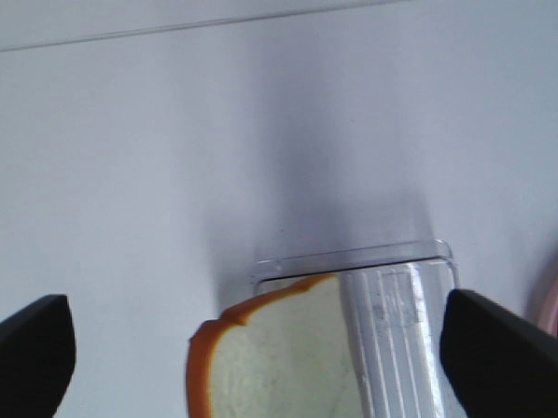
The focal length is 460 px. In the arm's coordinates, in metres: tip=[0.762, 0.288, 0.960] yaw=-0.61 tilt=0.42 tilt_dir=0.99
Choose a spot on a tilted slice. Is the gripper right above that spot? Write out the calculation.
Tilted slice: pixel (284, 373)
Where the gripper would land: (253, 260)
Error right in the picture ≈ 0.019 m
Error up in the picture ≈ -0.061 m
Picture right, in the arm's axes = (cos(yaw), sin(yaw)) = (cos(-0.61), sin(-0.61)) = (0.820, -0.573)
Picture up, in the arm's axes = (-sin(yaw), cos(yaw)) = (0.573, 0.820)
Move = error right × picture right + error up × picture up = 0.019 × (0.820, -0.573) + (-0.061) × (0.573, 0.820) = (-0.019, -0.061) m
New position = tip + move = (0.762, 0.288) + (-0.019, -0.061) = (0.743, 0.227) m
Distance to move = √((-0.019)² + (-0.061)²) = 0.064 m
Lined up (within 0.02 m)? 0.064 ≥ 0.02, so no
